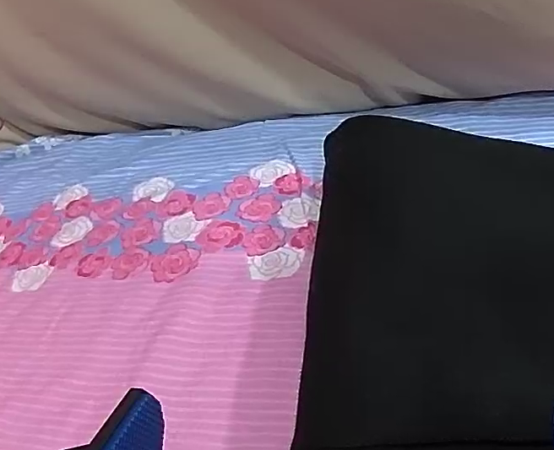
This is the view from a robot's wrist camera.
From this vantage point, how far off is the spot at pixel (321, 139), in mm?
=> 430
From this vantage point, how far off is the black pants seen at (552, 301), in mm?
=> 191
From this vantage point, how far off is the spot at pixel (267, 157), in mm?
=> 429
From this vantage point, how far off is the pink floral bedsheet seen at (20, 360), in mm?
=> 291
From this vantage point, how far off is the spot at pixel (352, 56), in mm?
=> 397
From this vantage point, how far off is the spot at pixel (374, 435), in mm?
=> 162
